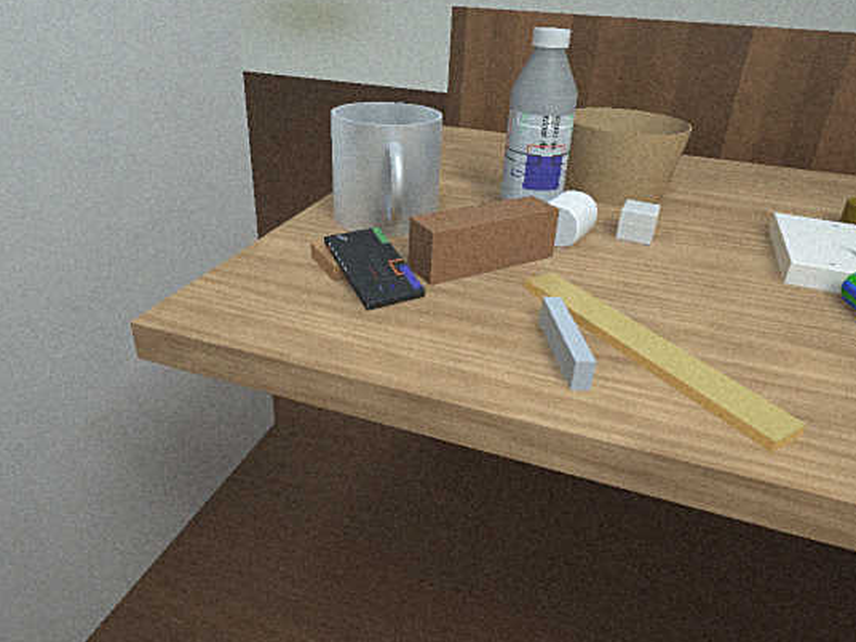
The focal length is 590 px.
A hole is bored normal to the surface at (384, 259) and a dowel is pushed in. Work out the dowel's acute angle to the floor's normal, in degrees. 15
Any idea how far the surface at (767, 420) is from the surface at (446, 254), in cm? 21.4
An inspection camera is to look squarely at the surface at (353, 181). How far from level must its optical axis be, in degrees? 0
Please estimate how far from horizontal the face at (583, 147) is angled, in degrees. 80
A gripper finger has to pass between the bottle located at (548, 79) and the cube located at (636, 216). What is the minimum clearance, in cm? 5.6
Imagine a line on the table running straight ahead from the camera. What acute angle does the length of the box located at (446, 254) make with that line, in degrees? 58
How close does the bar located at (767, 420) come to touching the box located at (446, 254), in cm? 3.0
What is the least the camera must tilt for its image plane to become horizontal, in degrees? 59
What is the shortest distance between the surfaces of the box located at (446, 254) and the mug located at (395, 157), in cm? 2.2
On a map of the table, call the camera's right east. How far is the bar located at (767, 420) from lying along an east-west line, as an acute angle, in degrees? 59
